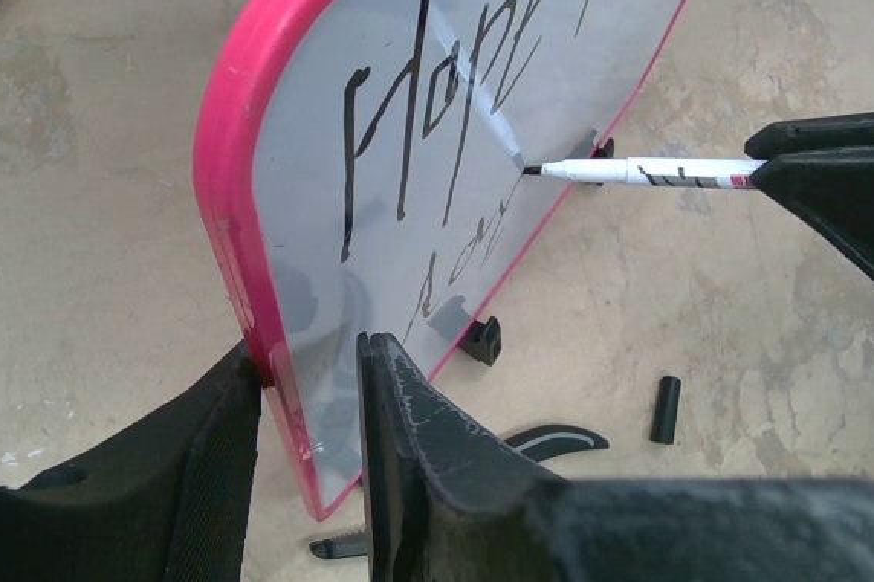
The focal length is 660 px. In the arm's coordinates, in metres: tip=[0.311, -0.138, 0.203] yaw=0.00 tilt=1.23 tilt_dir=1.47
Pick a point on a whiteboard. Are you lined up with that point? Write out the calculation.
Whiteboard: pixel (442, 48)
Going straight down, the gripper lands at: (320, 344)
Offset right in the image ≈ 0.006 m
Offset up in the image ≈ 0.039 m
Image right, in the arm's axes = (cos(yaw), sin(yaw)) = (cos(0.00), sin(0.00)) = (1.000, 0.000)
Image up, in the arm's axes = (-sin(yaw), cos(yaw)) = (0.000, 1.000)
Move = offset right × image right + offset up × image up = 0.006 × (1.000, 0.000) + 0.039 × (0.000, 1.000) = (0.006, 0.039) m
New position = tip + move = (0.311, -0.138) + (0.006, 0.039) = (0.317, -0.099) m
Length of the move = √(0.006² + 0.039²) = 0.039 m
Lined up (within 0.02 m)? 0.039 ≥ 0.02, so no
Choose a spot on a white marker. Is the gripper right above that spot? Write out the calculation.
White marker: pixel (639, 170)
Going straight down, the gripper lands at: (320, 344)
Offset right in the image ≈ 0.118 m
Offset up in the image ≈ 0.074 m
Image right, in the arm's axes = (cos(yaw), sin(yaw)) = (cos(0.00), sin(0.00)) = (1.000, 0.000)
Image up, in the arm's axes = (-sin(yaw), cos(yaw)) = (0.000, 1.000)
Move = offset right × image right + offset up × image up = 0.118 × (1.000, 0.000) + 0.074 × (0.000, 1.000) = (0.118, 0.074) m
New position = tip + move = (0.311, -0.138) + (0.118, 0.074) = (0.429, -0.064) m
Length of the move = √(0.118² + 0.074²) = 0.139 m
Lined up (within 0.02 m)? 0.139 ≥ 0.02, so no
